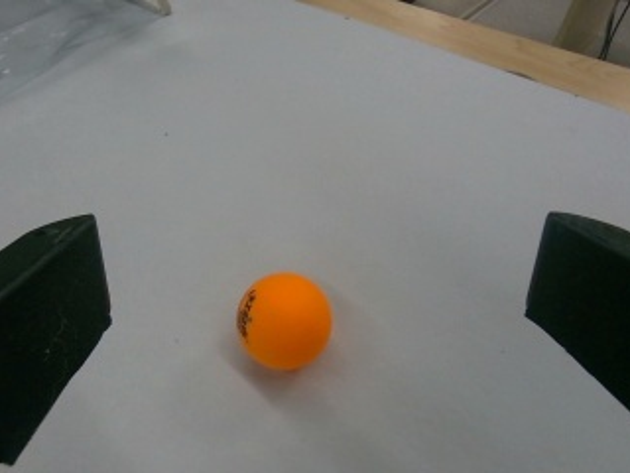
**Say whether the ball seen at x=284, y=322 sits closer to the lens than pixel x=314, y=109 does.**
Yes.

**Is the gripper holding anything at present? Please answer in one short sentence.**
The gripper is not holding anything.

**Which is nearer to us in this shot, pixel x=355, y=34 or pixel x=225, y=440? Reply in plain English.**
Pixel x=225, y=440, I think.

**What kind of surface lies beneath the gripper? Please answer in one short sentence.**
The surface is flat, smooth and light grey or white.

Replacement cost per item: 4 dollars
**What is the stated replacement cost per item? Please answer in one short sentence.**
The stated replacement cost is 4 dollars per item.

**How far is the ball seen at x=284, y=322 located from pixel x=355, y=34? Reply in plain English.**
My estimate is 11.9 inches.

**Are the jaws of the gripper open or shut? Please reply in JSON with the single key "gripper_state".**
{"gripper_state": "open"}

